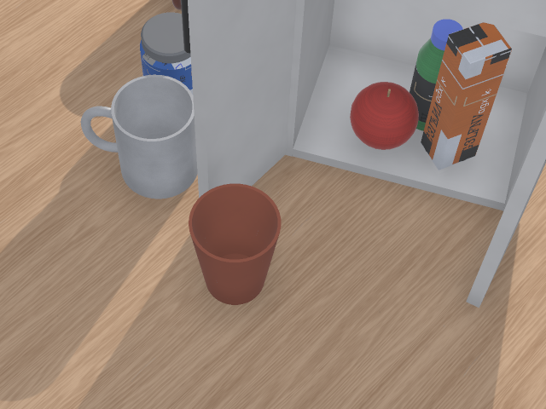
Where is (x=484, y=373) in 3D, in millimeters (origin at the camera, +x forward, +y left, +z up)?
(968, -200, -160)

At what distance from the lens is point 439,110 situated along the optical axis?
1.021 metres

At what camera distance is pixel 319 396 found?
37.45 inches

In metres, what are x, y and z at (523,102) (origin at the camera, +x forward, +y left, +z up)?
(1.127, -0.275, 0.112)

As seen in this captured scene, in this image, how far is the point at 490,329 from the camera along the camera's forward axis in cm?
99.3

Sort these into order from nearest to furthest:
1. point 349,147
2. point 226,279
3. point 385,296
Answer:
point 226,279, point 385,296, point 349,147

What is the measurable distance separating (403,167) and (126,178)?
0.289m

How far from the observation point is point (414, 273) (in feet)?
3.360

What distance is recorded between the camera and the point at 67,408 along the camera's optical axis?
3.076 feet

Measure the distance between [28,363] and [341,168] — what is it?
378 millimetres

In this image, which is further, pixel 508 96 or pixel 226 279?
pixel 508 96

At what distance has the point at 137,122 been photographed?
1068mm

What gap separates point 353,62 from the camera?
1151 mm

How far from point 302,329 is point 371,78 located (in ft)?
1.023

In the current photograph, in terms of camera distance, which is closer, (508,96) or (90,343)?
(90,343)

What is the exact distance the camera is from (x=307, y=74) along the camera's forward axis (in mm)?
1043

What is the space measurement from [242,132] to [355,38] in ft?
0.786
